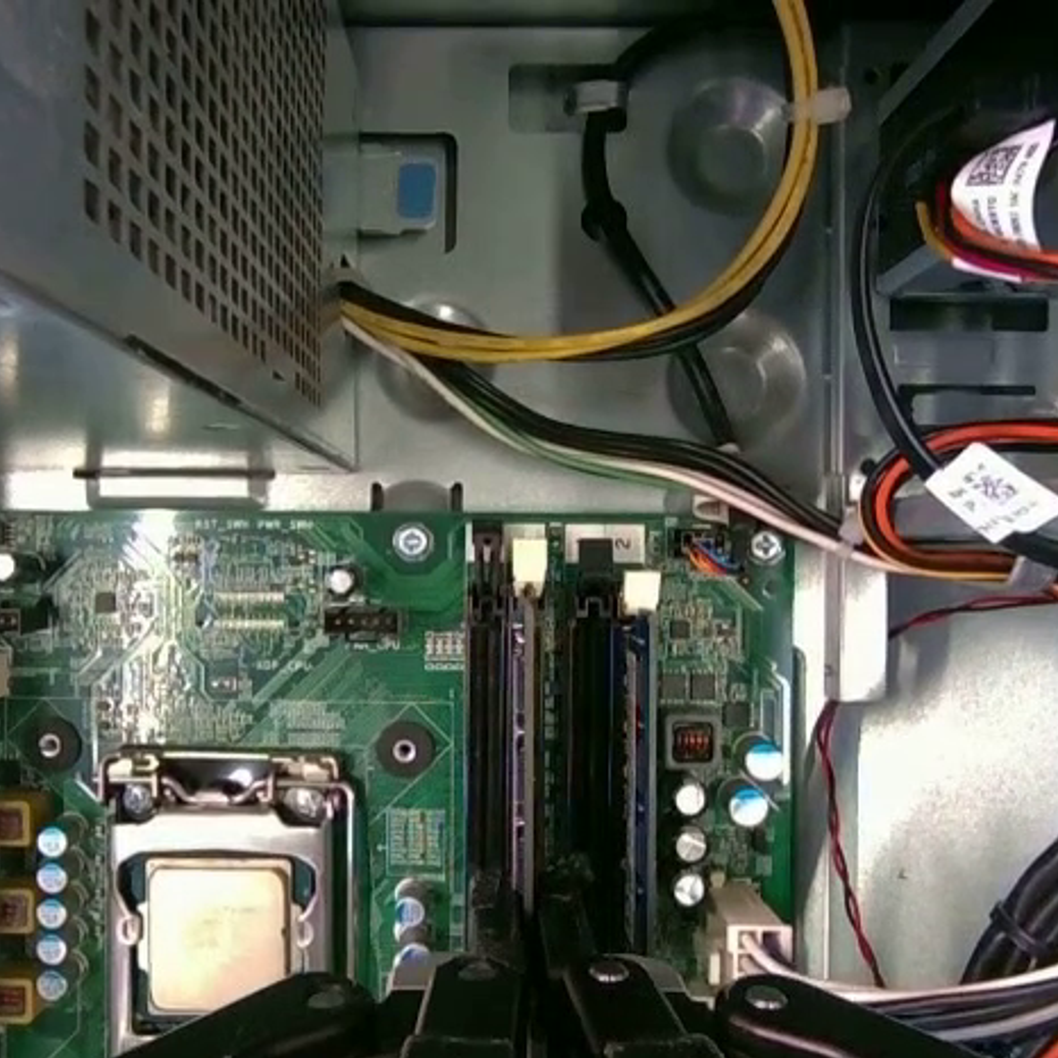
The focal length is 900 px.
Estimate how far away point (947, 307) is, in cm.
19.0
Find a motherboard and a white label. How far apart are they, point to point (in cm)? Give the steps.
Motherboard: at (96, 773), depth: about 18.9 cm
White label: at (984, 489), depth: about 11.5 cm
Offset in the image plane: about 15.5 cm
Depth offset = 18.9 - 11.5 = 7.4 cm
Distance = sqrt(offset in the image plane^2 + depth offset^2) = sqrt(15.5^2 + 7.4^2) = 17.2 cm
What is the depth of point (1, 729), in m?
0.190
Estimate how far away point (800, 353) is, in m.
0.194
